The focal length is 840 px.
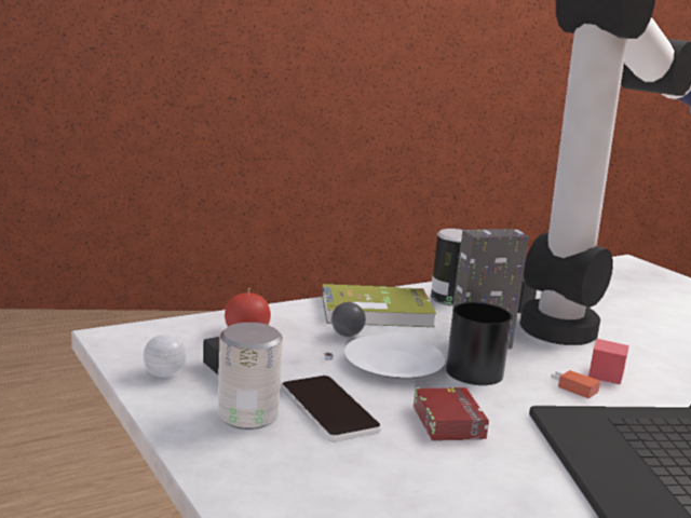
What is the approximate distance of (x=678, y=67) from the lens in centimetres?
145.4

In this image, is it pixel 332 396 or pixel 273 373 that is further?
pixel 332 396

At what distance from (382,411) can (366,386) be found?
0.070m

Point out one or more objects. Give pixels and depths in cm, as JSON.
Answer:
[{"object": "ball", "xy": [348, 318], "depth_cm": 125.4}, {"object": "book", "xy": [382, 304], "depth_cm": 136.0}, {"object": "mug", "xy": [478, 343], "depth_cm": 113.7}, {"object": "plate", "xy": [394, 355], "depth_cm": 122.0}]

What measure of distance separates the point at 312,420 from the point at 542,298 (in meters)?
0.506

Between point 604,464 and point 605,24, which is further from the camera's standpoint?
point 605,24

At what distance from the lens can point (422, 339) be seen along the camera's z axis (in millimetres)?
1296

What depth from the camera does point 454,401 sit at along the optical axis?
3.425 ft

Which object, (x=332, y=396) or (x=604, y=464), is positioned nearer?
(x=604, y=464)

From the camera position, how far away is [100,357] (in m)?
1.149

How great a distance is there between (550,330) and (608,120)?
0.333 m

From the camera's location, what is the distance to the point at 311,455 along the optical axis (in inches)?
37.34

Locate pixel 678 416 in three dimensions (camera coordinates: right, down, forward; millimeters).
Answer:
(431, 203, 1087)

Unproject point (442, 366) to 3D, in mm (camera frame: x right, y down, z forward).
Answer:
(135, 150, 1171)

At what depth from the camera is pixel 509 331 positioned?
115.3 centimetres

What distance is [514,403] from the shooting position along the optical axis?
1.113 metres

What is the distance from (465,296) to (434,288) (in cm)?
22.2

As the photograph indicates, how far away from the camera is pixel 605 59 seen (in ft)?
3.919
